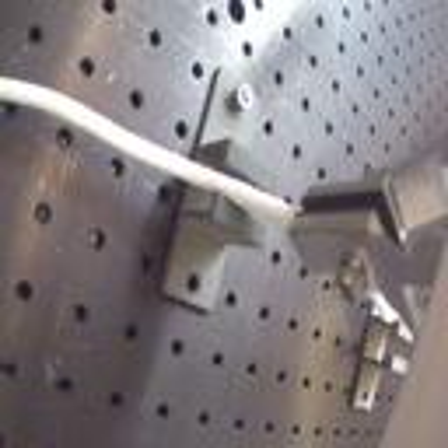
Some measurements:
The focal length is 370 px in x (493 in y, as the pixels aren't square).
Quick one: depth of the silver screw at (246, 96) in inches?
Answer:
7.2 inches
